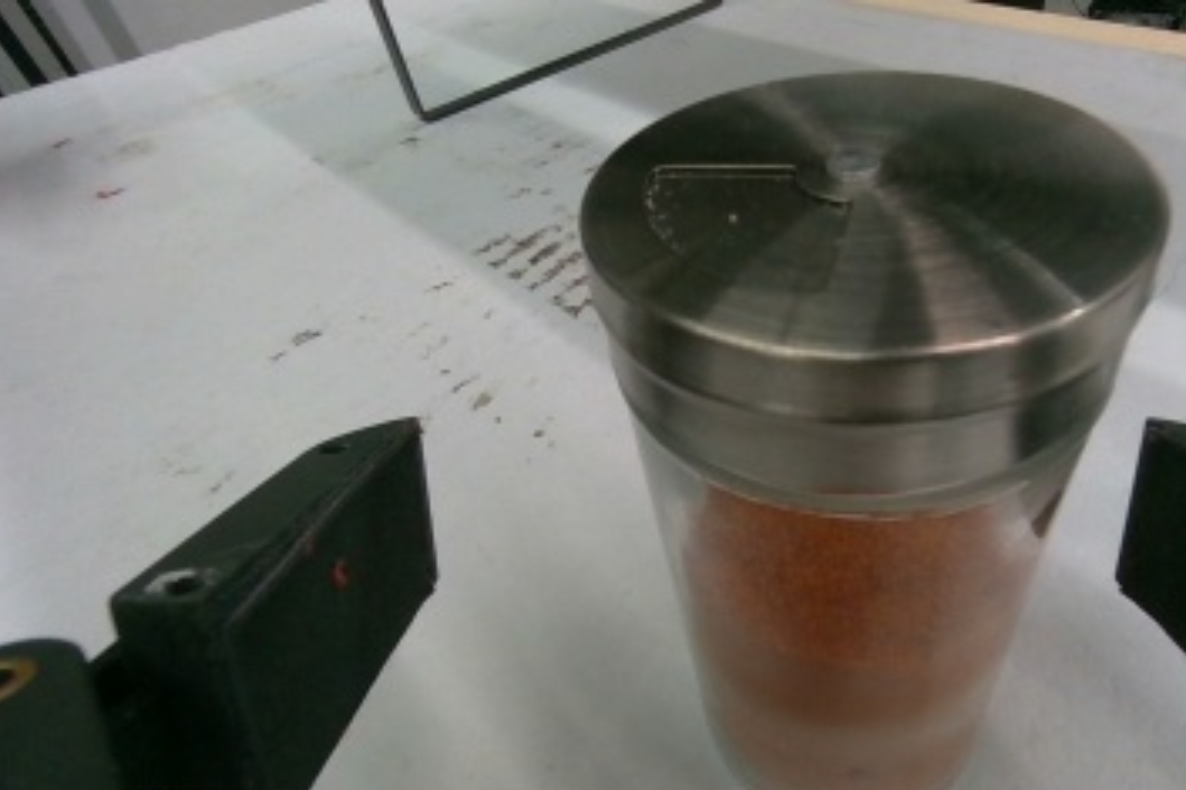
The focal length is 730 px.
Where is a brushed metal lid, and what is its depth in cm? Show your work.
Pixel: (871, 237)
Edges: (593, 284), (1150, 284)
Apparent size = 1150 - 593 = 557 px
Actual size ≈ 4.1 cm
Depth = focal length × actual size / apparent size = 730 × 4.1 / 557 = 5.4 cm
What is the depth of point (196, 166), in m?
0.34
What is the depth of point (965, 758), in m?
0.11
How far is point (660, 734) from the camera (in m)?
0.13
